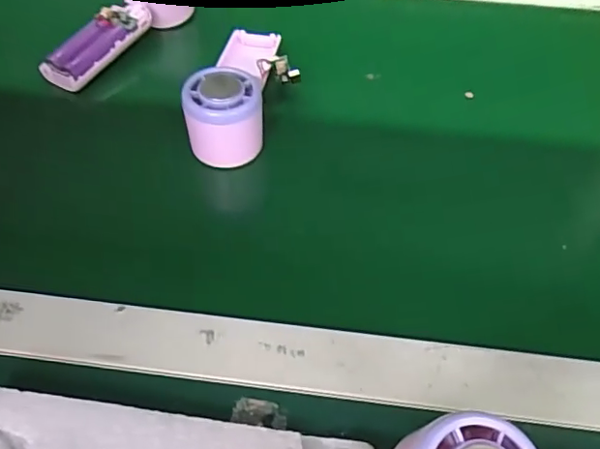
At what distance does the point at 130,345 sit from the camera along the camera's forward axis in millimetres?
329

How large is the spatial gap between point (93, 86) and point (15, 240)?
0.15 m

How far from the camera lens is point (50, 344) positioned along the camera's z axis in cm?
32.7

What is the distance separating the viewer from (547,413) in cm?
30.7

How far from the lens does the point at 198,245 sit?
1.806 feet

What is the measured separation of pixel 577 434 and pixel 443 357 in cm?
7.9

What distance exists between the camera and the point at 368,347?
325mm

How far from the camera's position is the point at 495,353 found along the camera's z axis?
12.76 inches

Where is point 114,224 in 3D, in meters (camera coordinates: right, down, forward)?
(-0.169, 0.000, 0.506)

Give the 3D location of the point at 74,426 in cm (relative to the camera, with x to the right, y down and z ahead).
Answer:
(-11.6, 10.3, 28.3)

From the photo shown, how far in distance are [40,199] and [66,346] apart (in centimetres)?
18.6

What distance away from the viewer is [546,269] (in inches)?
30.02

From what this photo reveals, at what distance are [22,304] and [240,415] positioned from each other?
0.505ft

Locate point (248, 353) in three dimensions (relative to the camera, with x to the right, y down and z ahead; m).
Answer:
(-0.030, 0.076, 0.325)

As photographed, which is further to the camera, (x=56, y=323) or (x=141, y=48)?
(x=141, y=48)

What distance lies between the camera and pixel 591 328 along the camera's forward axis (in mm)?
746

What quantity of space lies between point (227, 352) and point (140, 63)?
1.073 ft

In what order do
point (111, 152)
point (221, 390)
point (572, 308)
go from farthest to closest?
1. point (572, 308)
2. point (111, 152)
3. point (221, 390)

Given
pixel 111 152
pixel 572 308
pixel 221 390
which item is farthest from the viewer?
pixel 572 308

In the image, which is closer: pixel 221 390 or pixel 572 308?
pixel 221 390

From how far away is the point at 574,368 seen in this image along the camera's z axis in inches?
12.74

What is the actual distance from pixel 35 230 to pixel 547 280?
641 mm

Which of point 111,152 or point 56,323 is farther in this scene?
point 111,152
